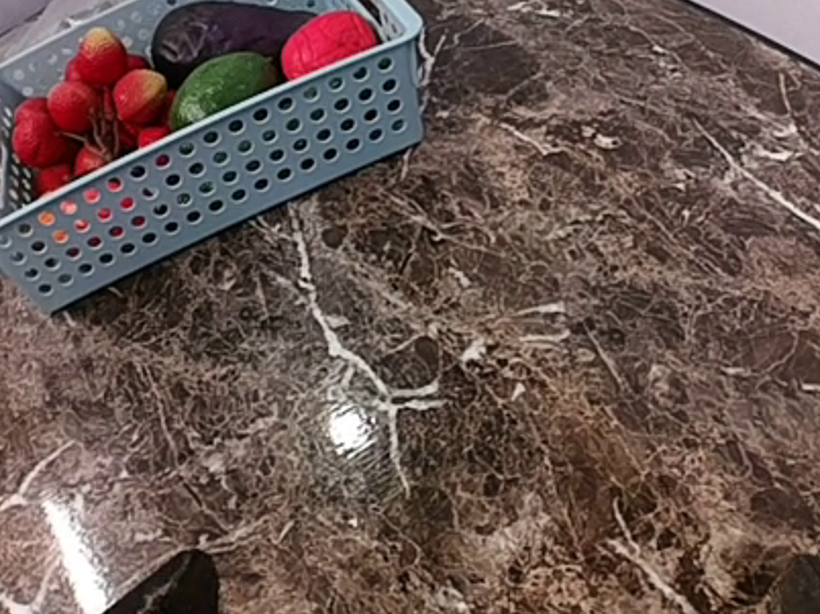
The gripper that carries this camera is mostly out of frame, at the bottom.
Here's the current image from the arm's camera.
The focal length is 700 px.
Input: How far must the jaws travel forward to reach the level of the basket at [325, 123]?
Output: About 31.1cm
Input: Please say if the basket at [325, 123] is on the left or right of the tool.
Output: Left
